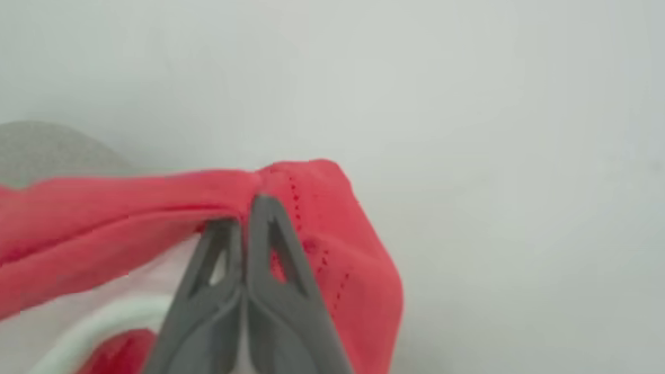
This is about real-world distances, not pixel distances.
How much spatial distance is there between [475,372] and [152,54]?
0.494 m

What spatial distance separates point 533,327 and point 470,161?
208 mm

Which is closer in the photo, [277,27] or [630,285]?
[277,27]

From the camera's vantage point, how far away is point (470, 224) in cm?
54.7

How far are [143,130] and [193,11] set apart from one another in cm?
13.5

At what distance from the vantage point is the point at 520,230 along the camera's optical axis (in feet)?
1.785

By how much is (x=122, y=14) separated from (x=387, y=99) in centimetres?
25.4

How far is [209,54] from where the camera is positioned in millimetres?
489

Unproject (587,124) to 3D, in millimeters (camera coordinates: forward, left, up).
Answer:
(489, -209, 52)

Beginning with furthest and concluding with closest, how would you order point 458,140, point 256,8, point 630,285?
1. point 630,285
2. point 458,140
3. point 256,8

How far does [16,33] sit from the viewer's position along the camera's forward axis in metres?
0.495

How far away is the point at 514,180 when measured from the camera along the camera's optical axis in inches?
20.51

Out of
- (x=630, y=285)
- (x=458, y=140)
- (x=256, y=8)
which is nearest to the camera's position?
(x=256, y=8)

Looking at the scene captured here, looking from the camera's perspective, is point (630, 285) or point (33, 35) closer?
point (33, 35)

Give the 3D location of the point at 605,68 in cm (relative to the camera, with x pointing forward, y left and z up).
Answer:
(46.5, -21.3, 9.4)

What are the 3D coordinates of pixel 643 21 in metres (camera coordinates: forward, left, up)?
(0.446, -0.231, 0.124)

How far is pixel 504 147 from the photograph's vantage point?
1.659ft

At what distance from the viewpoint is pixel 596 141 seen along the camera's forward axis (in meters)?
0.495

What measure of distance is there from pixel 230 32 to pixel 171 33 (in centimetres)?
5.6

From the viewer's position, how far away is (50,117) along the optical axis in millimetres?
537

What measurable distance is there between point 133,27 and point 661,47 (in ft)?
1.428

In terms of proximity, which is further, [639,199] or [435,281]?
[435,281]

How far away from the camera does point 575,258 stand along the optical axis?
55.3 centimetres
